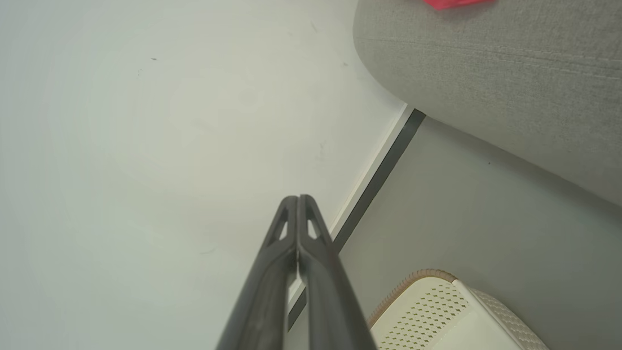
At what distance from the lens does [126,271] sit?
0.68 m

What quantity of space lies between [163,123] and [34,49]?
23.3cm

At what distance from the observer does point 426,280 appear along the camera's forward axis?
1.344 feet

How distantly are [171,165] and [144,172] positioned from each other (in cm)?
5.9

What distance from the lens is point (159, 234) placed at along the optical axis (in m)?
0.66

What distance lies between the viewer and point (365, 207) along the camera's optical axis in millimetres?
781

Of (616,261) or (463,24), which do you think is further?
(616,261)

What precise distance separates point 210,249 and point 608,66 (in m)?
0.75

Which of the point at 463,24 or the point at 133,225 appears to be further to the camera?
the point at 133,225

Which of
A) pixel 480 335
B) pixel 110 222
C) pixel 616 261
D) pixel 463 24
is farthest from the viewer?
pixel 110 222

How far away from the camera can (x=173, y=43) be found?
20.51 inches

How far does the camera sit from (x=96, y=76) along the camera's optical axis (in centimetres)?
50.9

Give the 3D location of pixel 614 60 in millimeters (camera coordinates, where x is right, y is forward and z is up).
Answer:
(166, 148, 63)

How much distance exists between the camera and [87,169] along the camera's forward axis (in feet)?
1.85

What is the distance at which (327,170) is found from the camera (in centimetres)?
70.8

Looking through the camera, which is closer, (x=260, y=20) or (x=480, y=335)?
(x=480, y=335)

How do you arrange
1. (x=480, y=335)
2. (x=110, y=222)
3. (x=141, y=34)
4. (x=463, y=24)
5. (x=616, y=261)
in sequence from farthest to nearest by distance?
(x=110, y=222) → (x=141, y=34) → (x=480, y=335) → (x=616, y=261) → (x=463, y=24)

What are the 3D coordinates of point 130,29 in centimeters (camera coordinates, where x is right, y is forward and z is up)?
(-31.6, 49.5, 25.5)

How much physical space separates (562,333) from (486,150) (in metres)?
0.32

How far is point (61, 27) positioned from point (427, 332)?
2.707 ft

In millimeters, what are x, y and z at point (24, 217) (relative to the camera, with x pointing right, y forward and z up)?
(-618, 566, -91)

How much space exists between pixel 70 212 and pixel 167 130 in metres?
0.29

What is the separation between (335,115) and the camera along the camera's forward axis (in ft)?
2.15
